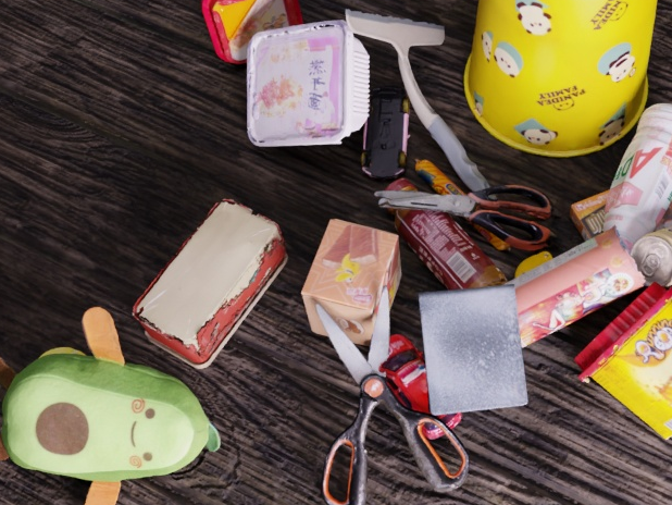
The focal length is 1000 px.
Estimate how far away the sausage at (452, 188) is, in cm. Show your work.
Edges: (416, 160), (509, 248)
Real size ≈ 14.8 cm
Apparent size = sqrt((509 - 416)^2 + (248 - 160)^2) = 128 px
Depth = focal length * real size / apparent size = 1000 * 14.8 / 128 = 115.6 cm
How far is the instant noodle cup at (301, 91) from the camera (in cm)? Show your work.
Edges: (306, 23), (306, 146)
Real size ≈ 14.3 cm
Apparent size = 146 - 23 = 123 px
Depth = focal length * real size / apparent size = 1000 * 14.3 / 123 = 116.3 cm
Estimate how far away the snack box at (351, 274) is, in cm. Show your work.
Edges: (362, 225), (323, 336)
Real size ≈ 12.5 cm
Apparent size = sqrt((362 - 323)^2 + (336 - 225)^2) = 118 px
Depth = focal length * real size / apparent size = 1000 * 12.5 / 118 = 105.9 cm
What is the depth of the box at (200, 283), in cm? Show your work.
Edges: (263, 215), (163, 348)
Real size ≈ 17.9 cm
Apparent size = sqrt((263 - 163)^2 + (348 - 215)^2) = 166 px
Depth = focal length * real size / apparent size = 1000 * 17.9 / 166 = 107.8 cm
